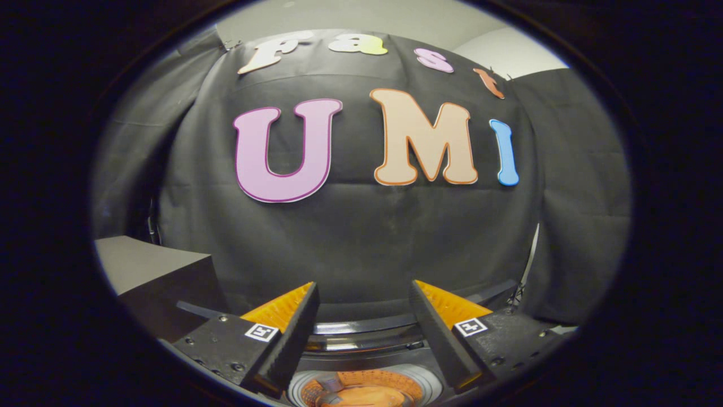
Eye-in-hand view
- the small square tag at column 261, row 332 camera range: 5.7 centimetres.
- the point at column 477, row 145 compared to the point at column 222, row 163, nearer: The point at column 222, row 163.
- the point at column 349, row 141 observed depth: 41.1 centimetres.
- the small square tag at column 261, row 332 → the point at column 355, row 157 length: 41.7 centimetres.
